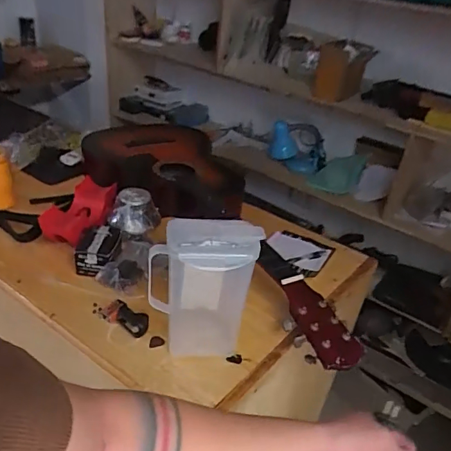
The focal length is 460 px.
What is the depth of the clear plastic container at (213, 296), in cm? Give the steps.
Endpoints: (206, 219), (206, 356)
Physical span: about 21.2 cm
Apparent span = 356 - 219 = 137 px
Depth = focal length * physical span / apparent span = 460 * 21.2 / 137 = 71.2 cm
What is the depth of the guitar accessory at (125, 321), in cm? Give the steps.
Endpoints: (98, 307), (144, 335)
Physical span: about 9.3 cm
Apparent span = sqrt((144 - 98)^2 + (335 - 307)^2) = 54 px
Depth = focal length * physical span / apparent span = 460 * 9.3 / 54 = 79.2 cm
